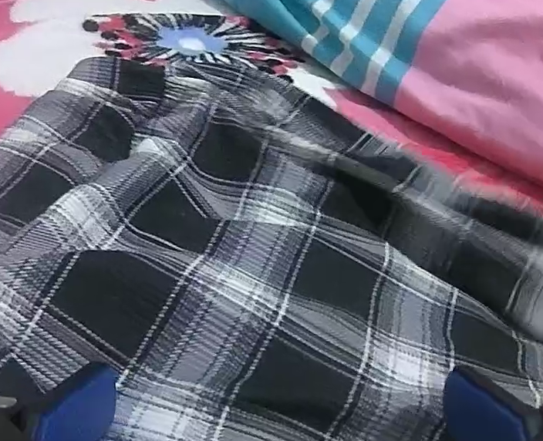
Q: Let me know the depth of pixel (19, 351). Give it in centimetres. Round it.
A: 14
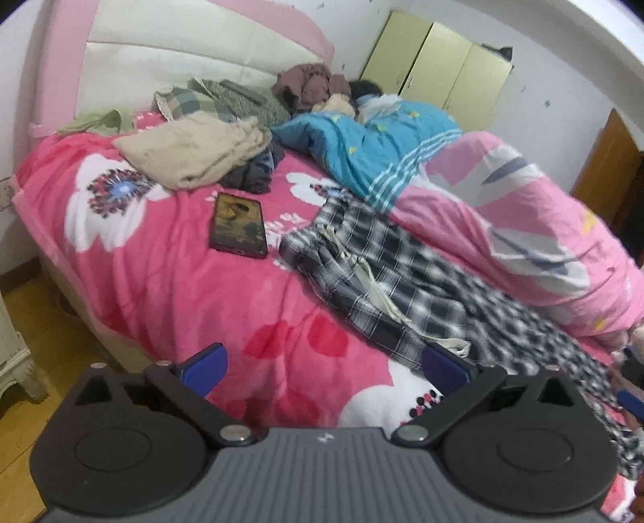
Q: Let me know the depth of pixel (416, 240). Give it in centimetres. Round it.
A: 62
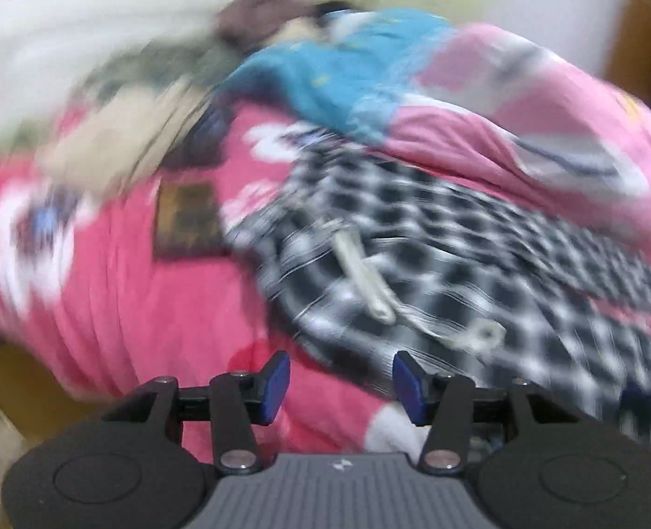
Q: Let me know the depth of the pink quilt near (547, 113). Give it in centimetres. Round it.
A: 52
